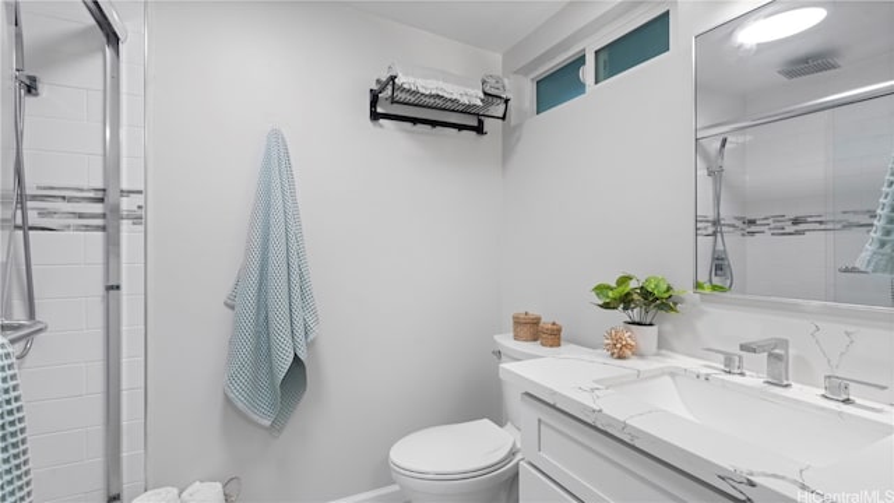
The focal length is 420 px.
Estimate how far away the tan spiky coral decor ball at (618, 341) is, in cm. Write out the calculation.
Edges: (603, 343), (636, 343)
Real size ≈ 10.4 cm
Size in the image = 636 - 603 = 33 px
Distance = focal length * real size / size in the image = 420 * 10.4 / 33 = 132.4 cm
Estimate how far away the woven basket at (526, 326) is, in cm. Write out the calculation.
Edges: (526, 311), (526, 342)
Real size ≈ 13.0 cm
Size in the image = 342 - 311 = 31 px
Distance = focal length * real size / size in the image = 420 * 13.0 / 31 = 176.1 cm
